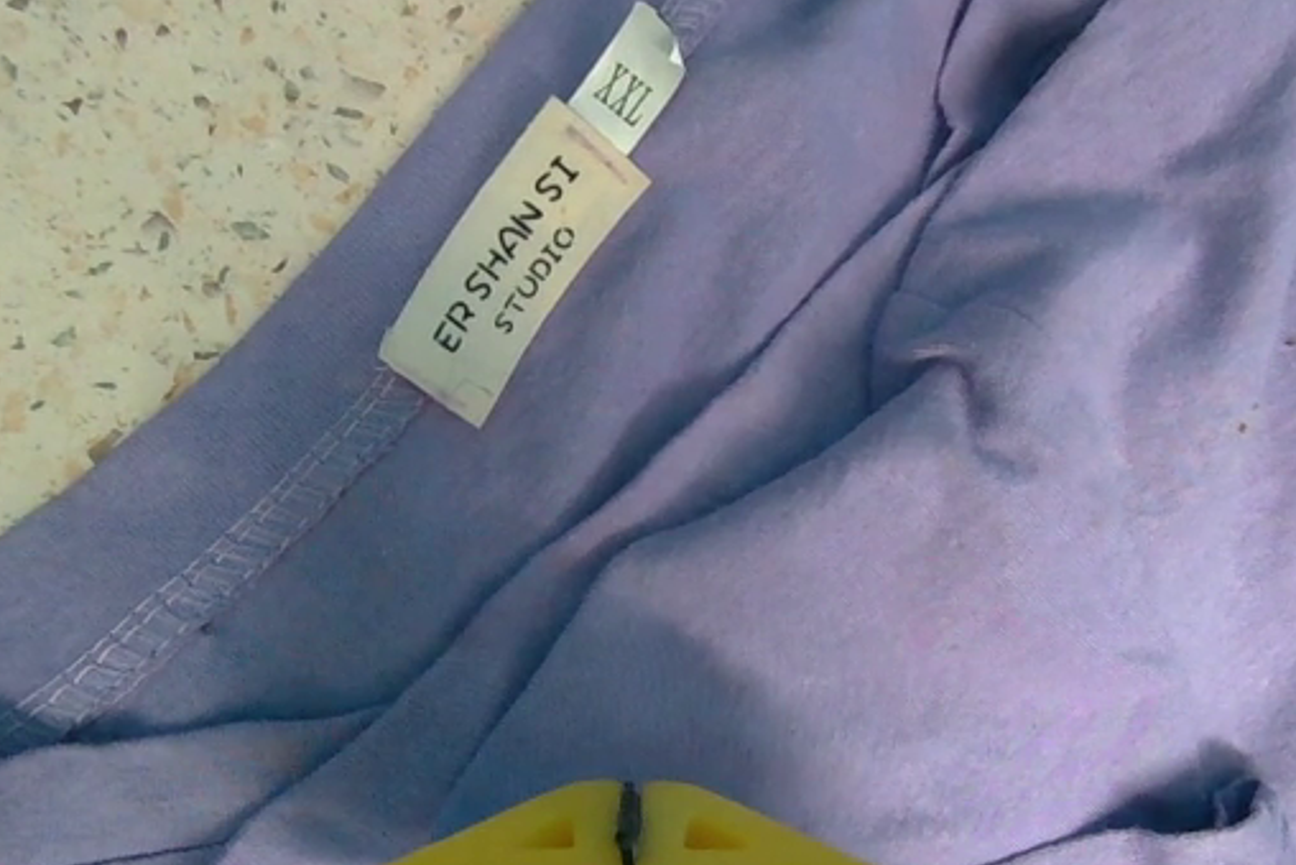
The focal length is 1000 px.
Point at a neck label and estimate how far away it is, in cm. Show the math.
Location: (519, 256)
Edge pixels: (423, 389), (672, 31)
Apparent size = sqrt((672 - 423)^2 + (389 - 31)^2) = 436 px
Physical size ≈ 5.5 cm
Depth = focal length * physical size / apparent size = 1000 * 5.5 / 436 = 12.6 cm
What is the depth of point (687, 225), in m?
0.137
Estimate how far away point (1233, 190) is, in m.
0.137
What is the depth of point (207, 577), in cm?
12.1
